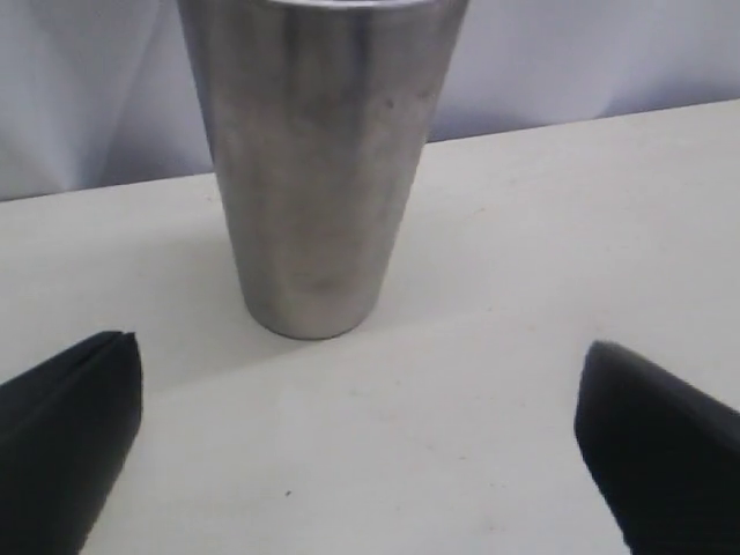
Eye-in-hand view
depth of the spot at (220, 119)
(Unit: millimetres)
approximately 163 millimetres
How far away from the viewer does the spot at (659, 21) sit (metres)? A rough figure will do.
approximately 0.36 metres
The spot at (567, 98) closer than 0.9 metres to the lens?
yes
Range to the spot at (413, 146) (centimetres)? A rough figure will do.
approximately 18 centimetres
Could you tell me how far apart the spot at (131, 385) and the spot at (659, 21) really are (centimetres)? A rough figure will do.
approximately 38 centimetres
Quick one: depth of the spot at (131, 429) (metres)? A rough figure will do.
approximately 0.11 metres
